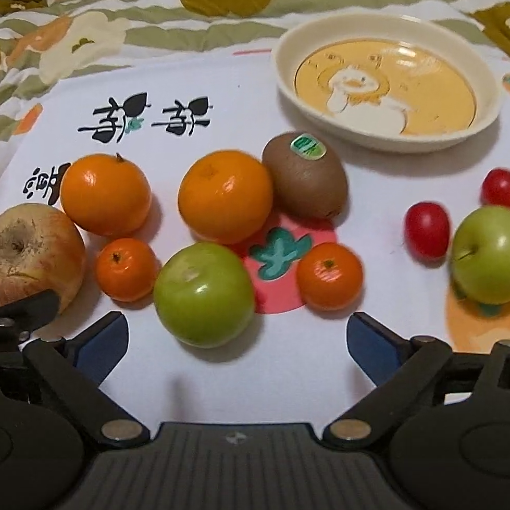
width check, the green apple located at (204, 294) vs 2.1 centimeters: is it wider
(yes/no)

Yes.

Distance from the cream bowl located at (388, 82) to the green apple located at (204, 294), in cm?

roughly 25.4 centimeters

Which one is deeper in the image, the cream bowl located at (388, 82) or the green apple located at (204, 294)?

The cream bowl is further.

